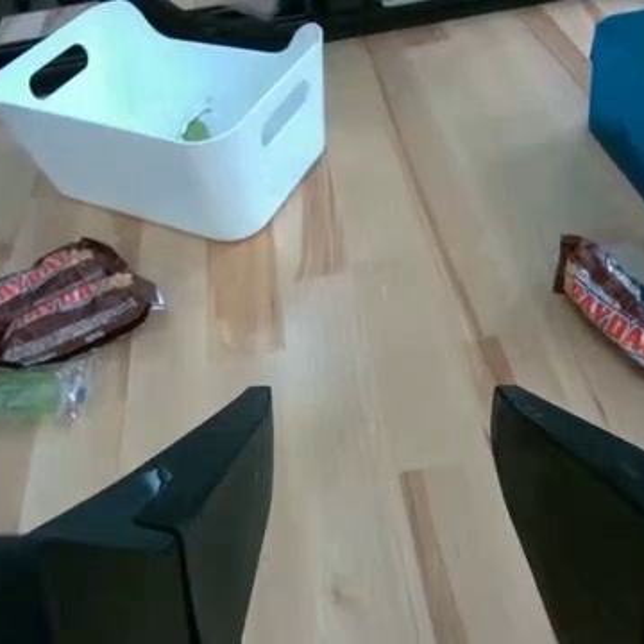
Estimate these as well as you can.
Q1. Where would the sweet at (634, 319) land, bottom or top, once the image is given a quarter-turn counterclockwise?
A1. top

Q2. If the gripper closed right now aiming at the sweet, on which side of the sweet, from the camera's view, would the gripper close, right or left?
A2. left

